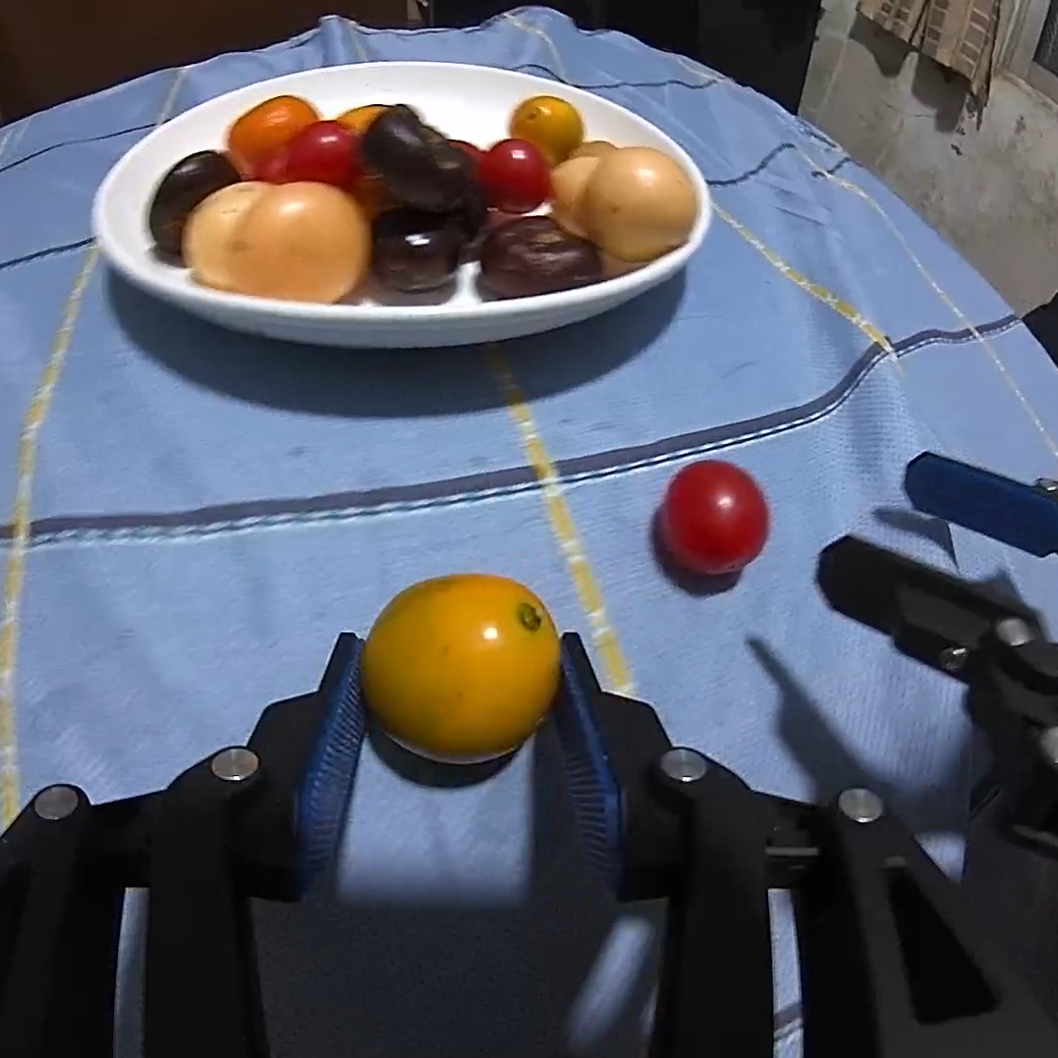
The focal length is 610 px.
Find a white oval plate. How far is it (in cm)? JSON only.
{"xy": [468, 101], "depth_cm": 29.1}
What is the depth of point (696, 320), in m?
0.216
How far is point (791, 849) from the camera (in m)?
0.063
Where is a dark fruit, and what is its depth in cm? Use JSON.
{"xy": [195, 177], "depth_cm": 17.7}
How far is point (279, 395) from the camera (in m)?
0.180
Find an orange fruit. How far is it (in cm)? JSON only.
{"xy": [463, 651], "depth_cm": 9.9}
